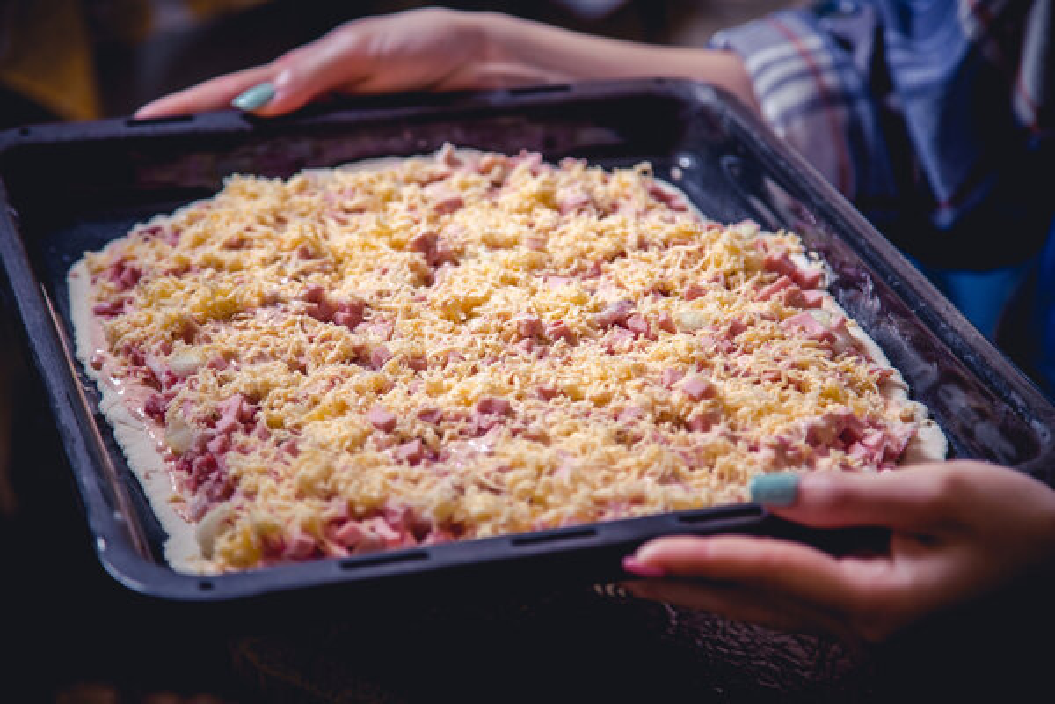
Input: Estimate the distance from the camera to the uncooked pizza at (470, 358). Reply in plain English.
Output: From the viewpoint of this photo, the uncooked pizza at (470, 358) is 0.629 m away.
